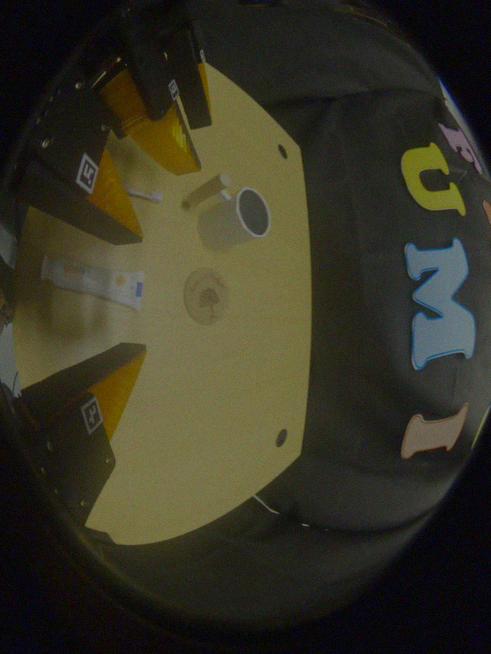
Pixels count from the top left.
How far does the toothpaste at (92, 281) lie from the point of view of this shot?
191mm
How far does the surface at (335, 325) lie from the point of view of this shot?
618mm
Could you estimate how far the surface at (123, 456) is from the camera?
229mm
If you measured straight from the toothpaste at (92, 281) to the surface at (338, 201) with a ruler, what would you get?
804mm
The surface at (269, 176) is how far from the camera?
487mm
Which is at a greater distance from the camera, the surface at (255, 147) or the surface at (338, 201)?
the surface at (338, 201)
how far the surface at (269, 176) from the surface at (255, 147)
91mm
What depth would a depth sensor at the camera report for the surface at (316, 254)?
679mm
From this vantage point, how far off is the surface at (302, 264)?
627mm
